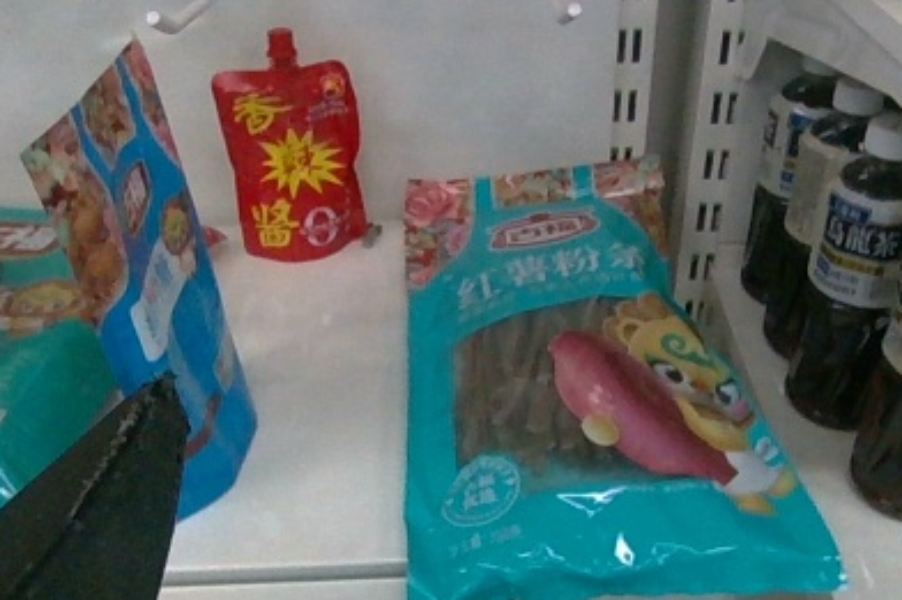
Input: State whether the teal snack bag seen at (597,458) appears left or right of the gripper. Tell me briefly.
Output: Right, judging by the image.
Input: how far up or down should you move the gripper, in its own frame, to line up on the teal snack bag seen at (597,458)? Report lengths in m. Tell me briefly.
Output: 0.275 metres down.
